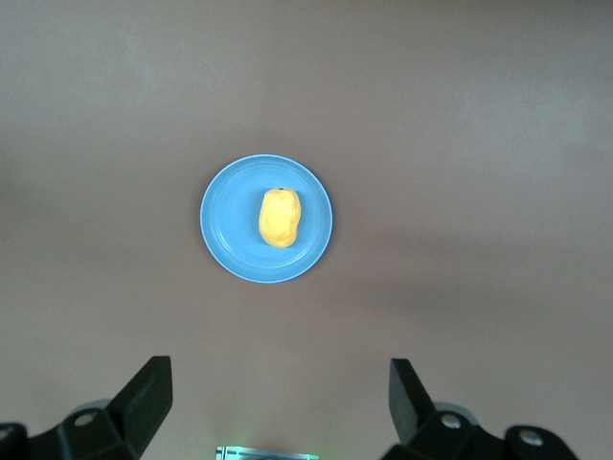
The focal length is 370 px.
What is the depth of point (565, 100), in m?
0.55
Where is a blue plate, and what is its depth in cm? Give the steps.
Pixel: (233, 198)
Edges: (200, 218), (331, 218)
Span in pixels = 331 − 200 = 131 px
Real span ≈ 20.3 cm
Distance from the camera = focal length × real span ÷ span in pixels = 370 × 20.3 ÷ 131 = 57.3 cm
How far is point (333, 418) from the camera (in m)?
0.68
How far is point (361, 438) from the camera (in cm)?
69.3
